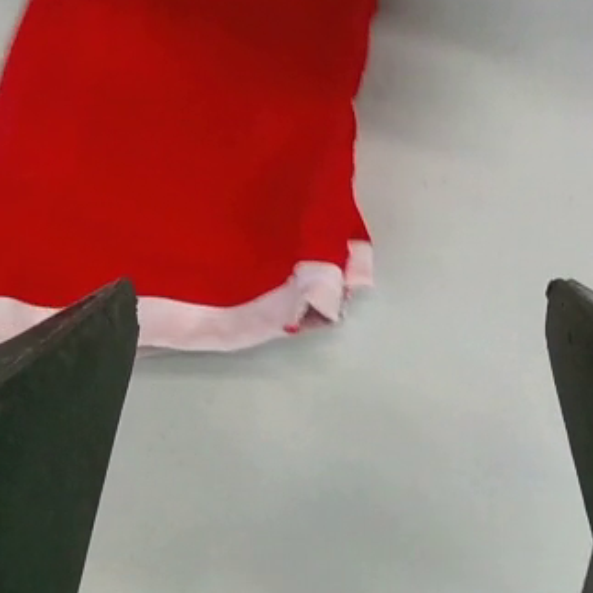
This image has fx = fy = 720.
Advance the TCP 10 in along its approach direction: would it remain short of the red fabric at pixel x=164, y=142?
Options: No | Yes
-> No
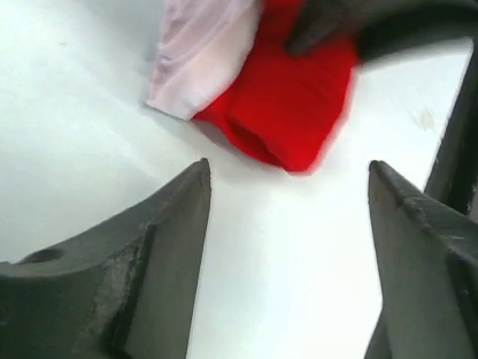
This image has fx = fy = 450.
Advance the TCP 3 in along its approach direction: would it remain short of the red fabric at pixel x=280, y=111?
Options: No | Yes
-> No
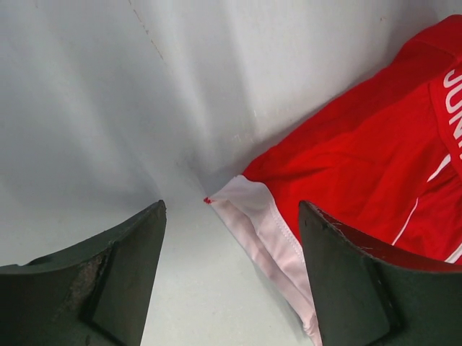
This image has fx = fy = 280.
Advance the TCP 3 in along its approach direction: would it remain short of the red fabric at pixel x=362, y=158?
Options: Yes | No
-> No
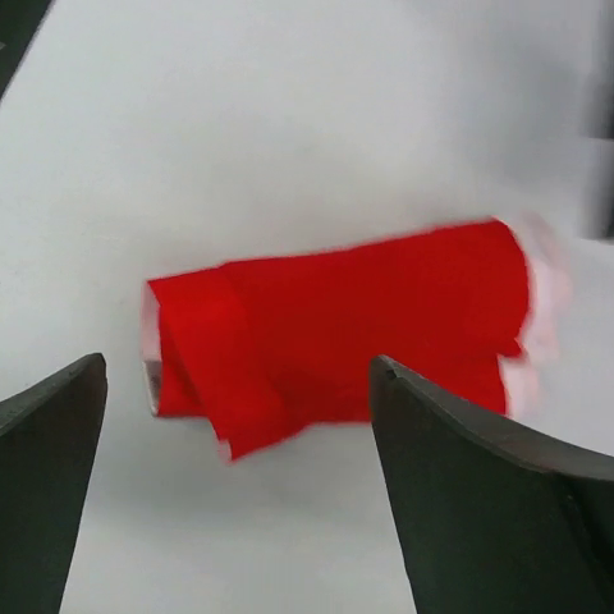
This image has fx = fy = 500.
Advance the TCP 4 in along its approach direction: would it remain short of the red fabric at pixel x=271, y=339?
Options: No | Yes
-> No
